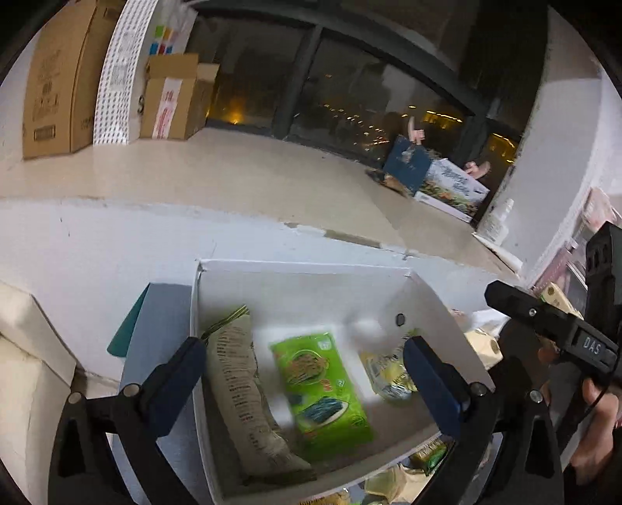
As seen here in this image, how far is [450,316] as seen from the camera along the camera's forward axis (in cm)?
26.1

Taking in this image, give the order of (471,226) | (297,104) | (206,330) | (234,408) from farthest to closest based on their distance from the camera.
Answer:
(471,226) → (297,104) → (206,330) → (234,408)

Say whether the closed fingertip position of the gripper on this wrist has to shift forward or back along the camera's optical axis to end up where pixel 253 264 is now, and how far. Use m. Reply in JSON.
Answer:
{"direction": "forward", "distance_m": 0.099}

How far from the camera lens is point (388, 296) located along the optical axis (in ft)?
1.129

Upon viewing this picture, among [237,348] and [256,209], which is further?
[256,209]

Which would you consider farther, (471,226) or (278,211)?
(471,226)

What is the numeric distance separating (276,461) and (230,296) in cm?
17.1

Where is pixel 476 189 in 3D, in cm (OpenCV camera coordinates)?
(57.7, -27.0, 63.0)

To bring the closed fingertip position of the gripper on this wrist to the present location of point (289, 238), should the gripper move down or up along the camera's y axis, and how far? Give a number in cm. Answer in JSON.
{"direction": "up", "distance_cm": 7.3}

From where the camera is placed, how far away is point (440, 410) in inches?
2.60

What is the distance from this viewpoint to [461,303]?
0.486 m

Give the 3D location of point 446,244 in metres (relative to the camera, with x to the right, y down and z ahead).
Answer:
(0.292, -0.052, 0.440)

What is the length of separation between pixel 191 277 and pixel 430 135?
37.33 inches

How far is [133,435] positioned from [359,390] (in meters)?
0.284

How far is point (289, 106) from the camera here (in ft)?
2.045

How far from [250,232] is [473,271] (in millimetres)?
446

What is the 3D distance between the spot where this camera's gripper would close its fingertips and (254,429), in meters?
0.112

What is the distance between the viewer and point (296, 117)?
67.2 cm

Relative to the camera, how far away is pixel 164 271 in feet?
0.972

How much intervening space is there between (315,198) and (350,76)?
0.571 meters

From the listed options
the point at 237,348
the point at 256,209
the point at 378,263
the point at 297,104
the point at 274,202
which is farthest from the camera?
the point at 297,104

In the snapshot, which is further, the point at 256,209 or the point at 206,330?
the point at 256,209

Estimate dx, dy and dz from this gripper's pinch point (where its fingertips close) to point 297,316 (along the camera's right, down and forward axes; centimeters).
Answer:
(-1.2, 2.7, 17.5)

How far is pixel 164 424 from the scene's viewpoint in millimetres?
60

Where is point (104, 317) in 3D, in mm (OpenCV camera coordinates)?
(-399, 95, 337)

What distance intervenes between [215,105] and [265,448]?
84.0cm

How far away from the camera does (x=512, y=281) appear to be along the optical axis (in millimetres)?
495
